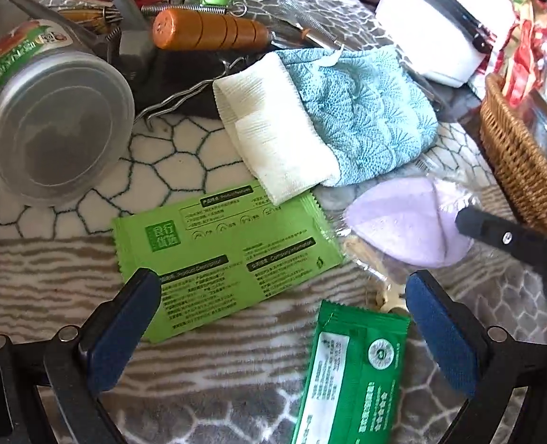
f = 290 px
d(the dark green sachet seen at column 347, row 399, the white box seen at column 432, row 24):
43 centimetres
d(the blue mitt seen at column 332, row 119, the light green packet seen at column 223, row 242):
12 centimetres
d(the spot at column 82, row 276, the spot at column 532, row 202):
40 centimetres
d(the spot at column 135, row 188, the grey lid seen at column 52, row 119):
7 centimetres
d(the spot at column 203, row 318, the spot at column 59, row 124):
12 centimetres
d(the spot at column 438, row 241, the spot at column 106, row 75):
21 centimetres
